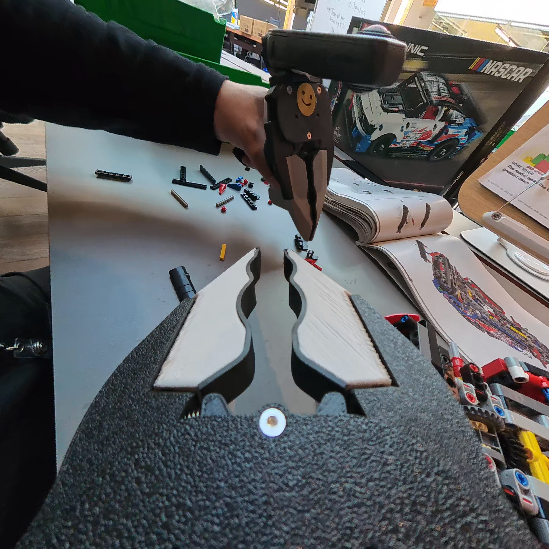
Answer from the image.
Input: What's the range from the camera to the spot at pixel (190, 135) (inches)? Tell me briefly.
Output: The z-distance from the camera to the spot at pixel (190, 135) is 10.1 inches.
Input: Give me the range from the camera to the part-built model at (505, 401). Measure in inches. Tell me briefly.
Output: The camera sees the part-built model at (505, 401) at a depth of 5.6 inches.
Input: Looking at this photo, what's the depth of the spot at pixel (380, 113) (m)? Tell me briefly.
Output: The range from the camera to the spot at pixel (380, 113) is 0.562 meters.
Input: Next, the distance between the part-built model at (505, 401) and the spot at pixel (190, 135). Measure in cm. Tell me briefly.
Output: The distance from the part-built model at (505, 401) to the spot at pixel (190, 135) is 35.1 centimeters.
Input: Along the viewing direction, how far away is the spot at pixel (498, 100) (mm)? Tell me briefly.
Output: Measured from the camera, the spot at pixel (498, 100) is 385 millimeters away.
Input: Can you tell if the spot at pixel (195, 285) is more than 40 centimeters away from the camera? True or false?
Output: False
